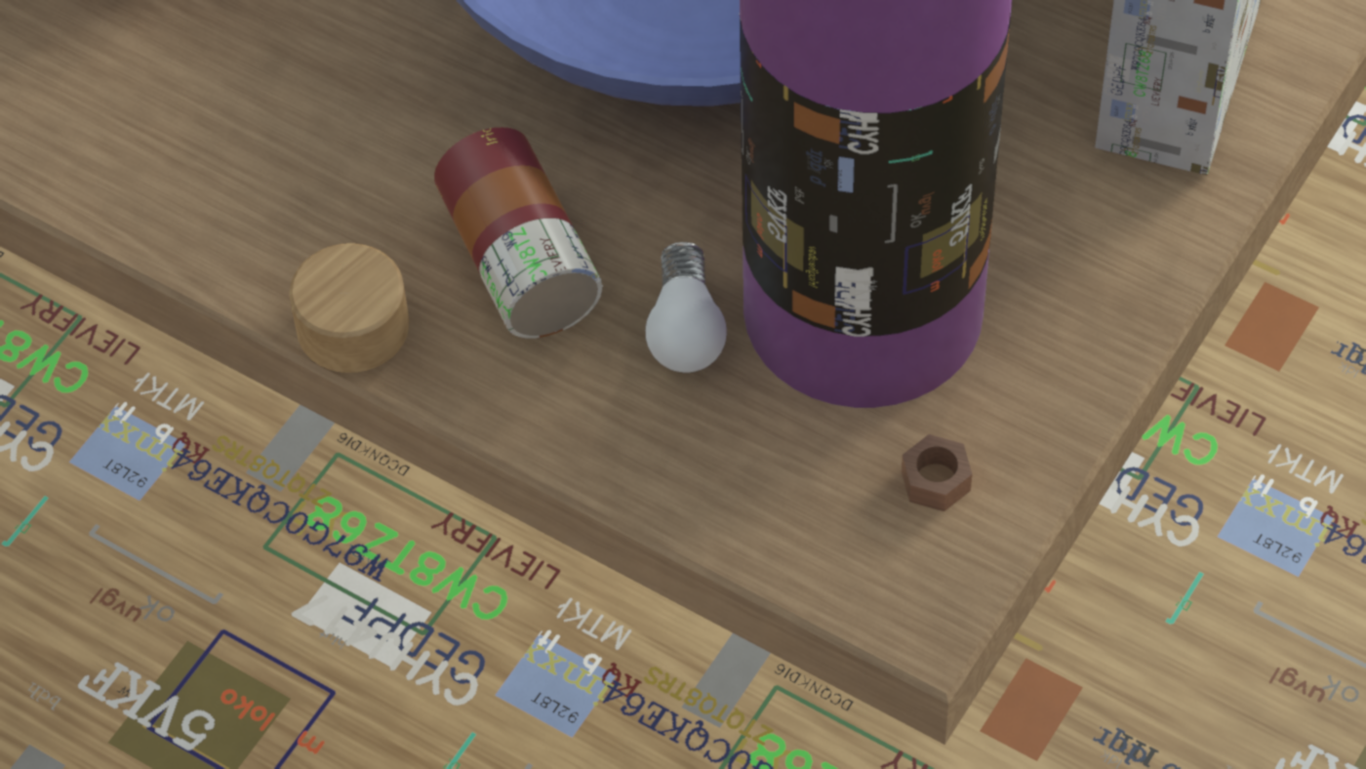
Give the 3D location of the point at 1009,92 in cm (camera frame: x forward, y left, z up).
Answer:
(114.3, -10.8, 9.6)

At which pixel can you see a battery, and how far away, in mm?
(517, 232), 1076 mm

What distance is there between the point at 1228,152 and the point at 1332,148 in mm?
806

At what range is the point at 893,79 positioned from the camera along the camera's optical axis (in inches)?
36.95

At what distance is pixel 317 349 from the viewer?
1081 mm

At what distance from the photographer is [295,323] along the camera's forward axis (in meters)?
1.085

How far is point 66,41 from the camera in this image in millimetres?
1163

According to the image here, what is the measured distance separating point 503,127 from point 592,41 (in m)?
0.064

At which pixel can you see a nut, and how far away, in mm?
[942, 456], 1060 mm

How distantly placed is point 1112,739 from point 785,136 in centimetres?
80.1

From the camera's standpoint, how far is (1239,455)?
1804 mm

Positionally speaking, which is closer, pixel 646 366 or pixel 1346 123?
pixel 646 366

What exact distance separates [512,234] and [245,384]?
0.788m

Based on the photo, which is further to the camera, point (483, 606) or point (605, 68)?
point (483, 606)

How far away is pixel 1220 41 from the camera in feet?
3.495

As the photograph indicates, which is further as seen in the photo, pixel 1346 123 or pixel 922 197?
pixel 1346 123

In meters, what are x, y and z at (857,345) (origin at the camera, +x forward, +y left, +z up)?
(1.048, -0.053, 0.012)

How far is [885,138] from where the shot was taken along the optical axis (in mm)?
960

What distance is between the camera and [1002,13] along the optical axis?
948 millimetres
